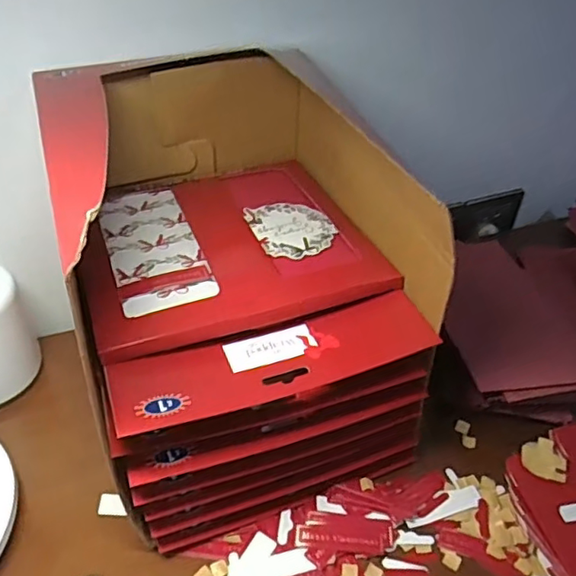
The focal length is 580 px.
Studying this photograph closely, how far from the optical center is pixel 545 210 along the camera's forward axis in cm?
75.7

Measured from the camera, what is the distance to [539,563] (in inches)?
14.75

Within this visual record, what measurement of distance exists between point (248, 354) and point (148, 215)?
5.87 inches

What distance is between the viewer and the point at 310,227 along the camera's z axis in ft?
1.342

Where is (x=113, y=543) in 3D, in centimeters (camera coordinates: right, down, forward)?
(-11.4, 16.7, 37.5)

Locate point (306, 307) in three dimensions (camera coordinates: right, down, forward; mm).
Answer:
(12, 12, 362)

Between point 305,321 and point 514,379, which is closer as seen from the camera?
point 305,321

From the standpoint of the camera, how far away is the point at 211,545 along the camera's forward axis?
37.9 centimetres

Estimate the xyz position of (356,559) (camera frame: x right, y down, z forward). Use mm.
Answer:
(45, 177, 376)

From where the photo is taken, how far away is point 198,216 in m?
0.415

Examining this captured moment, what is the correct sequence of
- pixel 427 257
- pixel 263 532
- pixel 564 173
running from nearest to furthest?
pixel 427 257 < pixel 263 532 < pixel 564 173

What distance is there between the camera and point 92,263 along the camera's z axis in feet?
1.232

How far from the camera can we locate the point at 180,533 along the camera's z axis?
14.72 inches

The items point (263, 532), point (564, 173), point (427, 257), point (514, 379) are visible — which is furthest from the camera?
point (564, 173)

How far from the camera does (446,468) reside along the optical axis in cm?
43.2

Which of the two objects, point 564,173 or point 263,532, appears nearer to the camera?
point 263,532

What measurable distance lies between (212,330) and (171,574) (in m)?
0.159

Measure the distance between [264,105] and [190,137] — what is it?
0.073m

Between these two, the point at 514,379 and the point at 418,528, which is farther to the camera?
the point at 514,379

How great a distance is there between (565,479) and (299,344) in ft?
0.711

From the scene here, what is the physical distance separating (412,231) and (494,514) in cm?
21.0

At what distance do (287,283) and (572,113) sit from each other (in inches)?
20.49

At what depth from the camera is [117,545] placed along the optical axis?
37.5 cm
